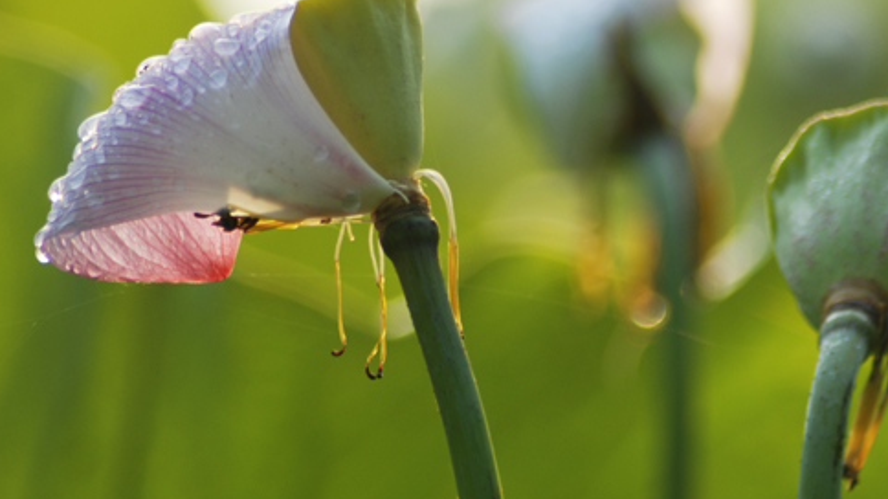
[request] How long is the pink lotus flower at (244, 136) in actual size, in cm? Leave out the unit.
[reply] 7.2
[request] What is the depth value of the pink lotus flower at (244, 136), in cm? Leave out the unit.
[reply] 25.1
